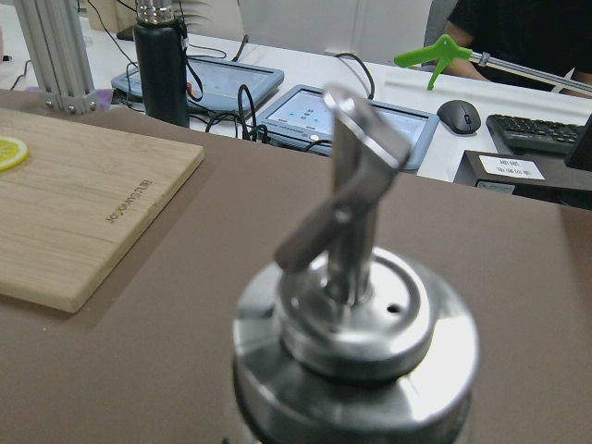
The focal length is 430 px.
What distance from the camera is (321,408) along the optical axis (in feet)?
0.455

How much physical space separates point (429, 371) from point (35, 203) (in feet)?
1.242

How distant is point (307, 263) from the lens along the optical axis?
0.512ft

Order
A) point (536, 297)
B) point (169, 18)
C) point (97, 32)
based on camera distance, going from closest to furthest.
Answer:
point (536, 297)
point (169, 18)
point (97, 32)

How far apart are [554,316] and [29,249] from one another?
0.433 meters

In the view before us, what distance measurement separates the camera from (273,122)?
0.750 meters

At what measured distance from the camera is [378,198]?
13.7 cm

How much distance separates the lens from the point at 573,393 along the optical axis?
11.76 inches

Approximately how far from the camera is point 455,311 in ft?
0.551

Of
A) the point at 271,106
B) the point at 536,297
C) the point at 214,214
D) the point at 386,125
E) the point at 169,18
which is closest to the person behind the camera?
the point at 386,125

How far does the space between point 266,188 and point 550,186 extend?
394 millimetres

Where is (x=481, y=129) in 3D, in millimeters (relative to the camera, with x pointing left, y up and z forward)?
(-368, 181, 853)

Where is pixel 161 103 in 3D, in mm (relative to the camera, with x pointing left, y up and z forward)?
(217, 188, 685)

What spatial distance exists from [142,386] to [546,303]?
325 millimetres

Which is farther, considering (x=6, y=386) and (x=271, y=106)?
(x=271, y=106)

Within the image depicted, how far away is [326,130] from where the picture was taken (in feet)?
2.437

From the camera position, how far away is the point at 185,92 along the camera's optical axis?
0.705m

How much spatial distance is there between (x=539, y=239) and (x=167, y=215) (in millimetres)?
370

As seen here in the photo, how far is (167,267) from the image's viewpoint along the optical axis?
0.362 meters

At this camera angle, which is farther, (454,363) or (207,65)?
(207,65)

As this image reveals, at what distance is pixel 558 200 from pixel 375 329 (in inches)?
21.80

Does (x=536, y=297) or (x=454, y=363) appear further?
(x=536, y=297)

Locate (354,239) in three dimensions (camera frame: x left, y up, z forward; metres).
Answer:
(-0.020, -0.006, 0.146)
